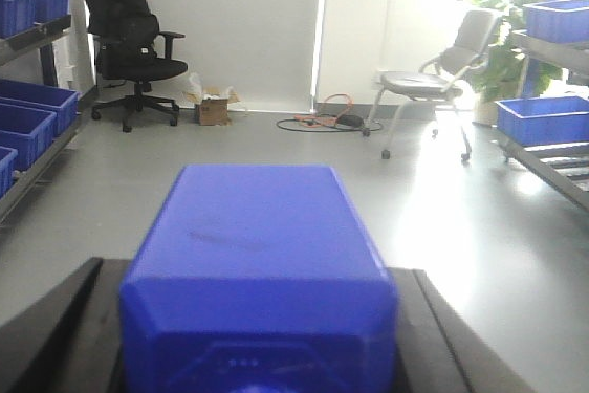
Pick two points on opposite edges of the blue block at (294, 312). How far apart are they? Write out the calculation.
Actual size ≈ 4.1 cm
Edge pixels: (121, 312), (396, 312)
Size in the image = 396 - 121 = 275 px
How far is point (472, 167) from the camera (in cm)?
299.7
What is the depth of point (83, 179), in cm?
265.1
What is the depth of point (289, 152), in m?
3.115
